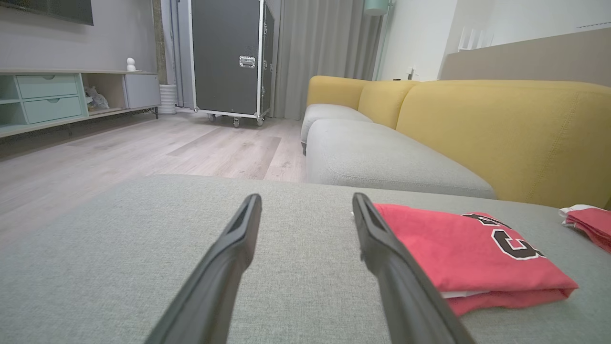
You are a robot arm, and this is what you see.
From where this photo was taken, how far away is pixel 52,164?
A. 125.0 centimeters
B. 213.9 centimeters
A. 125.0 centimeters
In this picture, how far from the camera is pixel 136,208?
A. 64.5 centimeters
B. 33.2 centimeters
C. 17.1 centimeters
B. 33.2 centimeters
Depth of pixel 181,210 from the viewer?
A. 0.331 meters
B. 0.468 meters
A. 0.331 meters
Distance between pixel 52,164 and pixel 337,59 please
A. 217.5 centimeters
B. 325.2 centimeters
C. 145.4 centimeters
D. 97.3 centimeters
B. 325.2 centimeters
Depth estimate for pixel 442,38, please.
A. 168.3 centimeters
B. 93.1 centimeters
A. 168.3 centimeters
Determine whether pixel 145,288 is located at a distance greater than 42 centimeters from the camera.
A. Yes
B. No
B. No
